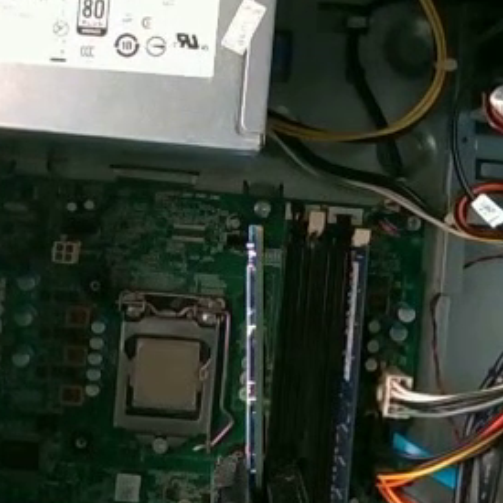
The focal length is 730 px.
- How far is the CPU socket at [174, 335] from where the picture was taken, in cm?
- 34cm
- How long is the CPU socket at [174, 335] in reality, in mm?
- 66mm
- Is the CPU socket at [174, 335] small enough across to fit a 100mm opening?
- yep
